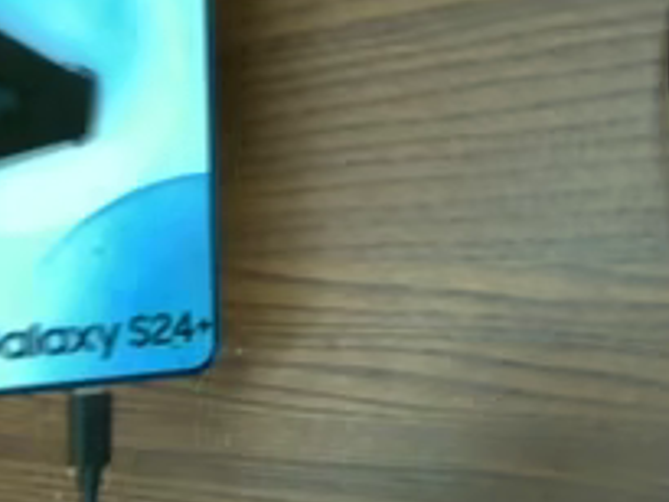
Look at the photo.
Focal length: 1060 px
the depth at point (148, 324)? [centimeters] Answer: Relative to the camera, point (148, 324) sits at a depth of 29.2 centimeters.
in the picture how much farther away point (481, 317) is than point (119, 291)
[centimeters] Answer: The depth of point (481, 317) minus the depth of point (119, 291) comes out to 9.5 centimeters.
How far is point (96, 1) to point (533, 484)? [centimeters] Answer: The straight-line distance between point (96, 1) and point (533, 484) is 21.9 centimeters.
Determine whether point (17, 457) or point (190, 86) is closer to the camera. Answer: Weighing point (17, 457) against point (190, 86) for camera distance, the nearer is point (190, 86).
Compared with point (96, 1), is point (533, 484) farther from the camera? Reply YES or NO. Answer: YES
